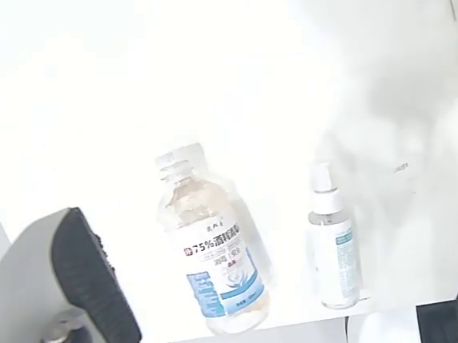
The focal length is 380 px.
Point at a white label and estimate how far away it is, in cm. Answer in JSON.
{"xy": [224, 278], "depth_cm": 34.2}
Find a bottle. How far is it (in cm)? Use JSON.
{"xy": [195, 213], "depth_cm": 33.3}
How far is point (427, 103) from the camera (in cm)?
33.0
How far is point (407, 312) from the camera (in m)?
0.718
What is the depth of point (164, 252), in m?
0.409
